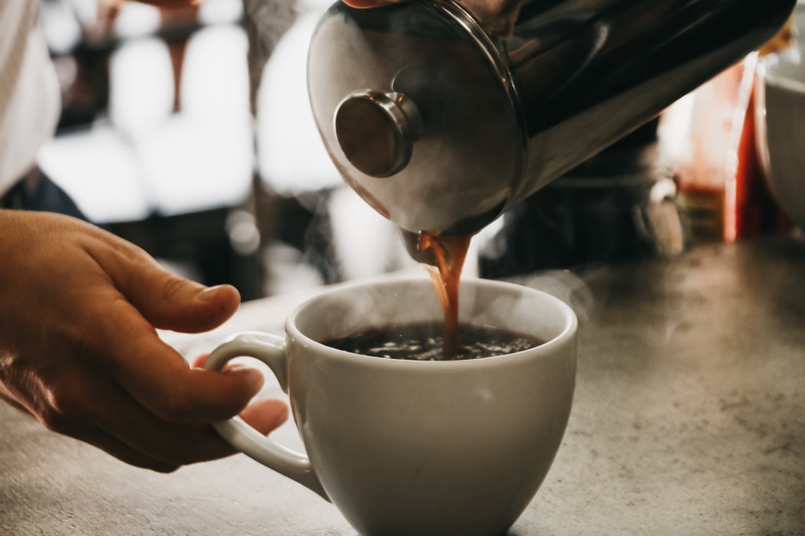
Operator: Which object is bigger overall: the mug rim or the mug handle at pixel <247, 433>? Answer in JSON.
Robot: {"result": "mug rim"}
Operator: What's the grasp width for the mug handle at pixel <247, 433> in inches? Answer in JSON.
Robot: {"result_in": 1.2}
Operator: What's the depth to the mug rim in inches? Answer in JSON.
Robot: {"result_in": 17.7}
